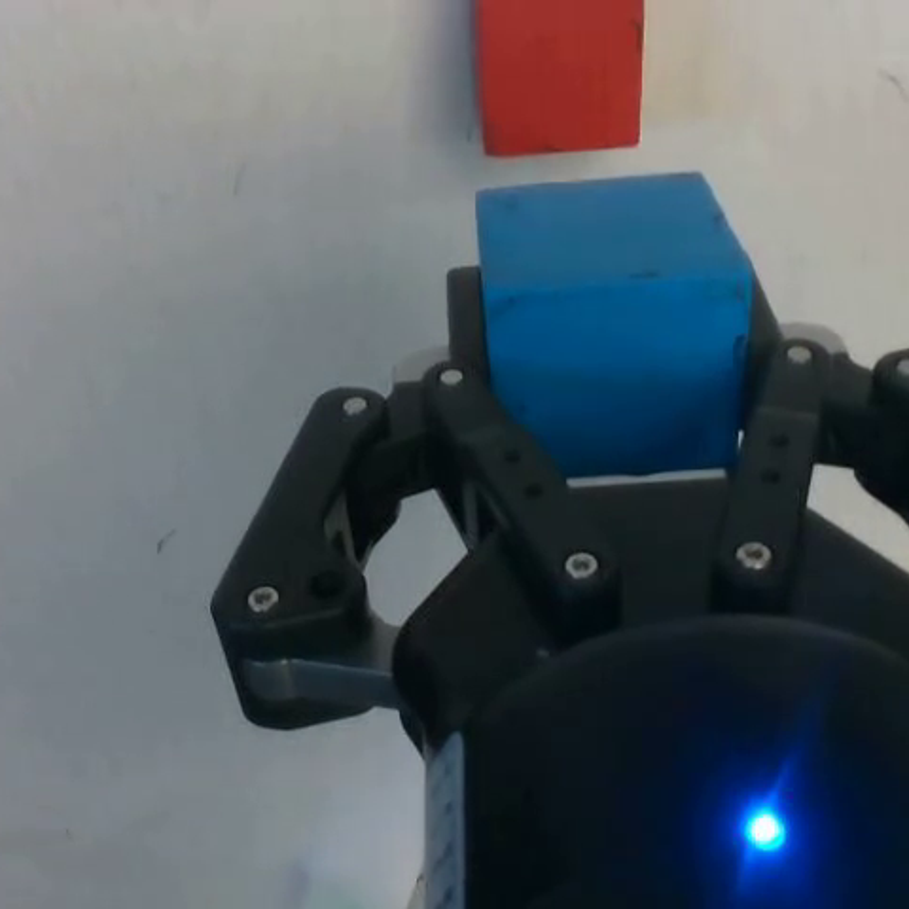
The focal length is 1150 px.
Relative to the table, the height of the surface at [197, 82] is 0cm.
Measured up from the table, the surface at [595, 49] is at 5cm.
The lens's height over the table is 39cm.
